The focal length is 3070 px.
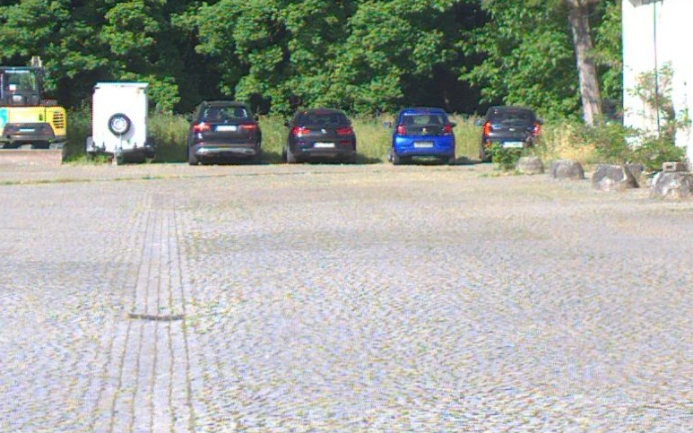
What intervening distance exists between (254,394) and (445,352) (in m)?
2.69

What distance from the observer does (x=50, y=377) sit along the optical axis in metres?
18.6

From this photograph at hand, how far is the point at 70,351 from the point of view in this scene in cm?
2088

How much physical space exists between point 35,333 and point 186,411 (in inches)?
249

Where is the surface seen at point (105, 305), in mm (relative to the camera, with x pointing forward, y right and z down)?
(26102, -2048, 749)

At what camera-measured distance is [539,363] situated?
18455 mm

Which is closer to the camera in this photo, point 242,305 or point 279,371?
point 279,371

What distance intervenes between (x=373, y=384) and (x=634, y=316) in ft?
16.1

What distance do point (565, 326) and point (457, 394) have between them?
15.6ft

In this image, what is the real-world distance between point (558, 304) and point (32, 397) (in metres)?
6.94

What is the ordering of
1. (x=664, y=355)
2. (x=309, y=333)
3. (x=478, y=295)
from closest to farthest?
1. (x=664, y=355)
2. (x=309, y=333)
3. (x=478, y=295)

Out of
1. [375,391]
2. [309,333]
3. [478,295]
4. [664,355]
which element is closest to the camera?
[375,391]

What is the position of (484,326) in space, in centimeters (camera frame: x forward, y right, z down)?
(2176, 97, 77)

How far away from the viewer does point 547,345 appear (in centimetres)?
1964

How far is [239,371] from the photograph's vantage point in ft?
62.5

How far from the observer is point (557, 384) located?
55.6 feet

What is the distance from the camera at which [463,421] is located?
15054mm

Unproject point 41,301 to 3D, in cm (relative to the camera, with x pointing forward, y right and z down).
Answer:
(2623, -260, 72)

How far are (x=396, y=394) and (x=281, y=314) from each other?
7.89 m

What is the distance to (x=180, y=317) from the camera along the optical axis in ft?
81.2

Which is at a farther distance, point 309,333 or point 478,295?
point 478,295

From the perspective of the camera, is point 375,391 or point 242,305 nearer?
point 375,391

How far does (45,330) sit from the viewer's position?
75.5ft
